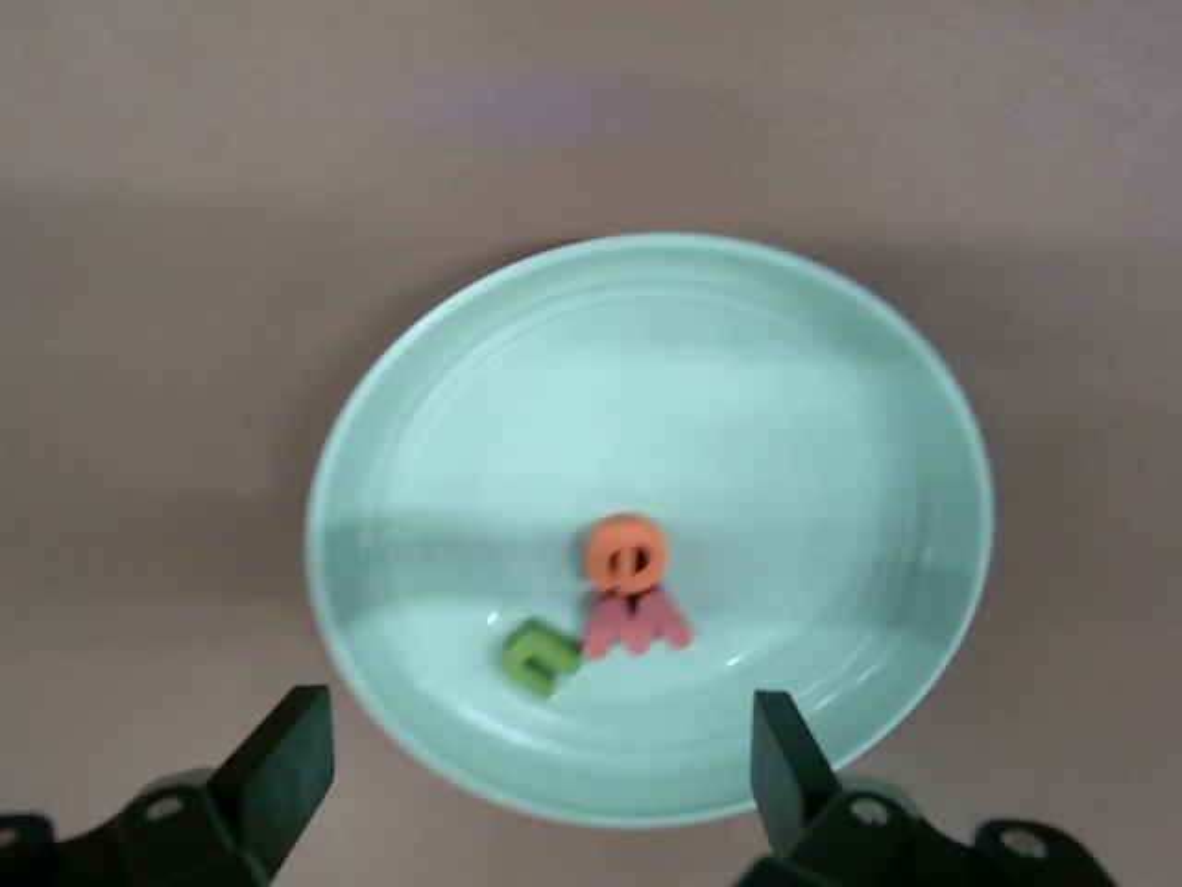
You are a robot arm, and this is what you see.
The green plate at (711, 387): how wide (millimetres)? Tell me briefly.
Side to side, the width of the green plate at (711, 387) is about 197 mm.
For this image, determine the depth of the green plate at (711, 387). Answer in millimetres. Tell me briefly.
Along the camera's viewing axis, the green plate at (711, 387) is 211 mm out.
